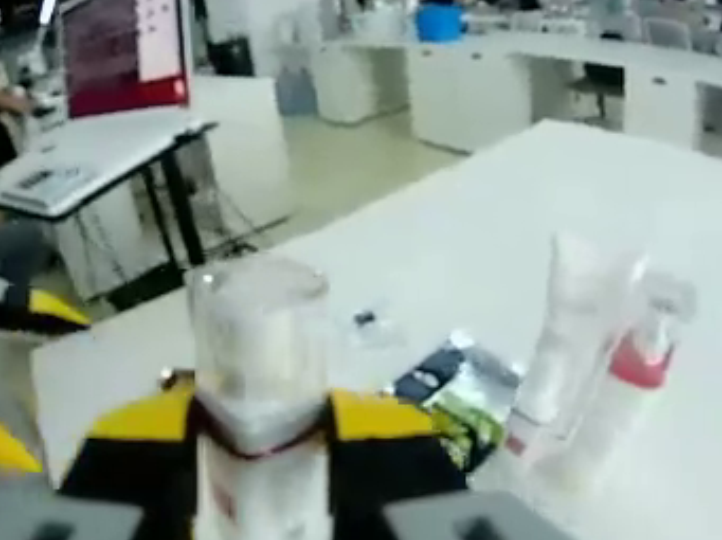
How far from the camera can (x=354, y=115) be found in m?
3.725

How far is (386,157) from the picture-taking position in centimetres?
303.1

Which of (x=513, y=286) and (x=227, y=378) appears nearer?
(x=227, y=378)

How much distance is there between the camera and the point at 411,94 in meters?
3.009

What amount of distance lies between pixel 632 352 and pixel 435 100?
2.968 m

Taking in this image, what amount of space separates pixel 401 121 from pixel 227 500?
12.787ft

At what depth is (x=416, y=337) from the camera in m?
0.438

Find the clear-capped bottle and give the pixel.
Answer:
[259,403]

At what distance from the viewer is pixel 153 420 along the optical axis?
87 millimetres

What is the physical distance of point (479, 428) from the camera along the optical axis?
331mm

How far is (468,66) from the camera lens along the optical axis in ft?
8.440

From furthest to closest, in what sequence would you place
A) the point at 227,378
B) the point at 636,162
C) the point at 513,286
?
the point at 636,162 > the point at 513,286 > the point at 227,378

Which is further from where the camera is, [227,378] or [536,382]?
[536,382]

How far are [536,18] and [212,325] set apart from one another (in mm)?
5081

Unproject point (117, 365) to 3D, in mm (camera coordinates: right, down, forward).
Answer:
(-251, 111, 414)

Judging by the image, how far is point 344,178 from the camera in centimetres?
277.3

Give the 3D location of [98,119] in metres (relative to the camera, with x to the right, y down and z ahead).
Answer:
(-0.414, -0.234, 0.586)

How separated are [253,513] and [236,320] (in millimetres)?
61
